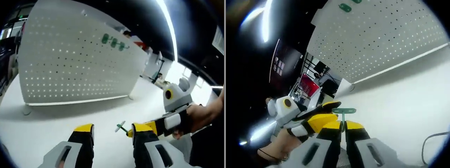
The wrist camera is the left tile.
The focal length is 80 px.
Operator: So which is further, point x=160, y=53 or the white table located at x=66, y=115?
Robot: point x=160, y=53
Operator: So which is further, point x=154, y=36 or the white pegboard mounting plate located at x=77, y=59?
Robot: point x=154, y=36
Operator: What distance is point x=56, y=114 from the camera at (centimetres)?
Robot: 23.8 centimetres
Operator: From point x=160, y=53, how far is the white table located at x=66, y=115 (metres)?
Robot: 2.312 metres
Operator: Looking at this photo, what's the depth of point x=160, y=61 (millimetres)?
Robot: 1888 millimetres
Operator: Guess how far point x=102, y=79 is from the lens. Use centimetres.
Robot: 38.8 centimetres
